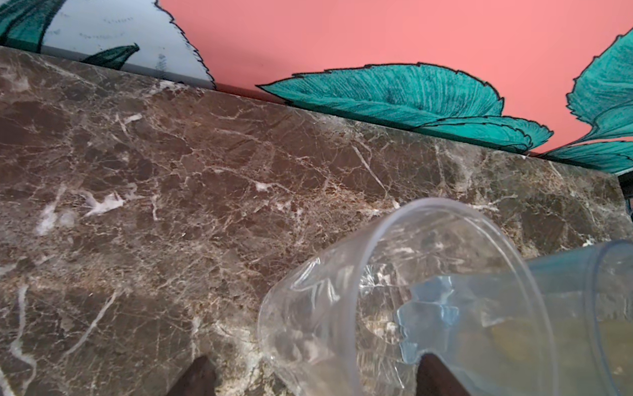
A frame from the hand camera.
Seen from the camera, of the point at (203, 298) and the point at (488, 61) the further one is the point at (488, 61).
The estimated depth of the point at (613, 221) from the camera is 43 cm.
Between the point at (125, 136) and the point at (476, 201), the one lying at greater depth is the point at (476, 201).
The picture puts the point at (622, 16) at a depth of 23 cm.
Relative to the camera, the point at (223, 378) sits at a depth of 20 cm.
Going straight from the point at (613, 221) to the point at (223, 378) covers 48 cm.
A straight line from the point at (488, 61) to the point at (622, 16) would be 8 cm long.
